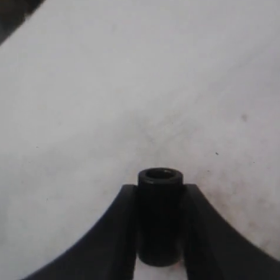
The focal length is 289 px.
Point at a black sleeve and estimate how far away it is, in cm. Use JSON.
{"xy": [160, 224], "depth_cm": 10.4}
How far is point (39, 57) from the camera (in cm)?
59.1
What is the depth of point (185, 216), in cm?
10.5
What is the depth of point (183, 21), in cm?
48.7
